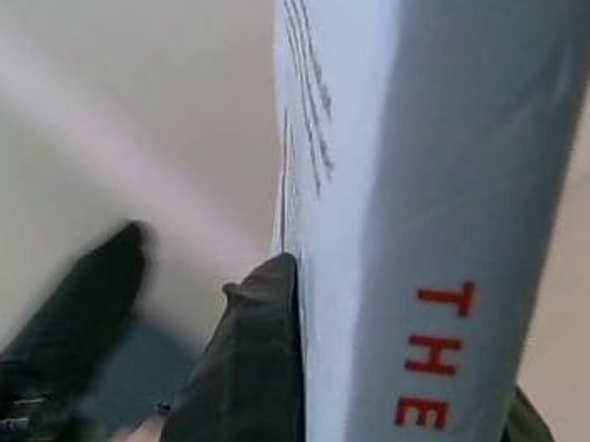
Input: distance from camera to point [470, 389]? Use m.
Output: approximately 0.06 metres
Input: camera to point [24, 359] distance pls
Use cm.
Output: approximately 23 centimetres
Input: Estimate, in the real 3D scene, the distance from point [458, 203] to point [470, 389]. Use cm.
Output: approximately 2 centimetres
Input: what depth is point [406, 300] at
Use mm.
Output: approximately 62 millimetres
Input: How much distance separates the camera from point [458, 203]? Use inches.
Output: approximately 2 inches
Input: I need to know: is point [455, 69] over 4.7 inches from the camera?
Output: no
